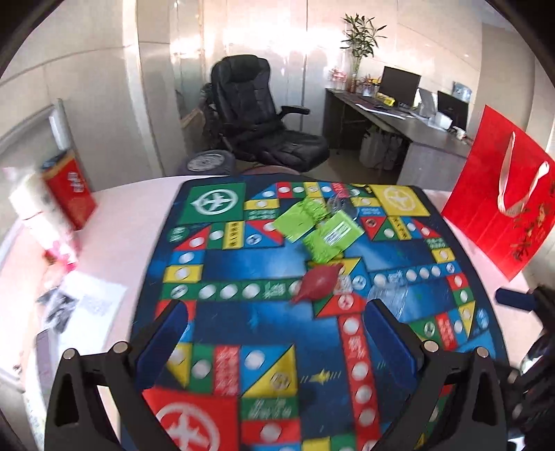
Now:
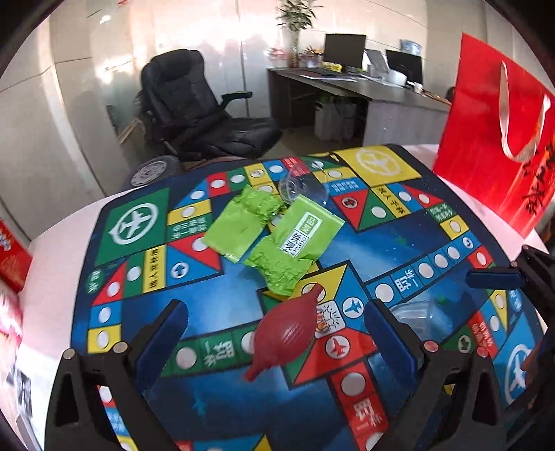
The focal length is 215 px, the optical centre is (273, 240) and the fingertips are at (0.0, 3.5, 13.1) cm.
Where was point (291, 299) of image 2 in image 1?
[324, 267]
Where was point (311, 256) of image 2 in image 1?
[340, 247]
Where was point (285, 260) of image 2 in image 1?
[324, 246]
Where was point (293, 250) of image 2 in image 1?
[330, 242]
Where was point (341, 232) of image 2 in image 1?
[361, 238]
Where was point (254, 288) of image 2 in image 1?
[302, 259]
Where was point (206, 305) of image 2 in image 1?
[270, 262]
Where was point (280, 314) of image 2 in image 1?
[317, 274]
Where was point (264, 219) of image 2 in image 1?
[315, 220]
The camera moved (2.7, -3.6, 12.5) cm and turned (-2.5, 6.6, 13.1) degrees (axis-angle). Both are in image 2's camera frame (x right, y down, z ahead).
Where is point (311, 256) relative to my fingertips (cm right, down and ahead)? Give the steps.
In image 1: (340, 247)
Lens distortion: small
With the camera's turn undone = (340, 247) rotated by (2.5, -6.6, -13.1) degrees = (313, 225)
Parallax in y = 225 - 256 = -31 px
Pixels from centre = 225 - 240 = -15 px
Depth = (focal length * move down - pixels from centre * move ahead) / parallax = (215 * (-3.6) - (-15) * 12.5) / (-31) = (-774 - (-187.5)) / (-31) = -586.5 / (-31) = 18.9 cm
Right of the camera = (x - centre x) * depth / focal length = (311 - 273) * 18.9 / 215 = 3.3 cm
Down from the camera = (y - centre y) * depth / focal length = (256 - 240) * 18.9 / 215 = 1.4 cm
From the fingertips = (right, down, depth) - fingertips = (3.3, 1.4, 18.9) - (0.0, 3.5, 13.1) = (3.3, -2.1, 5.8) cm
Between the fingers? no
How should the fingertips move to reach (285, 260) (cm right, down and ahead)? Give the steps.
In image 1: (324, 246)
Lens distortion: small
With the camera's turn undone = (324, 246) rotated by (2.5, -6.6, -13.1) degrees = (298, 228)
Parallax in y = 228 - 260 = -32 px
Pixels from centre = 228 - 240 = -12 px
Depth = (focal length * move down - pixels from centre * move ahead) / parallax = (215 * (-3.6) - (-12) * 12.5) / (-32) = (-774 - (-150)) / (-32) = -624 / (-32) = 19.5 cm
Right of the camera = (x - centre x) * depth / focal length = (285 - 273) * 19.5 / 215 = 1.1 cm
Down from the camera = (y - centre y) * depth / focal length = (260 - 240) * 19.5 / 215 = 1.8 cm
From the fingertips = (right, down, depth) - fingertips = (1.1, 1.8, 19.5) - (0.0, 3.5, 13.1) = (1.1, -1.7, 6.4) cm
Between the fingers? no
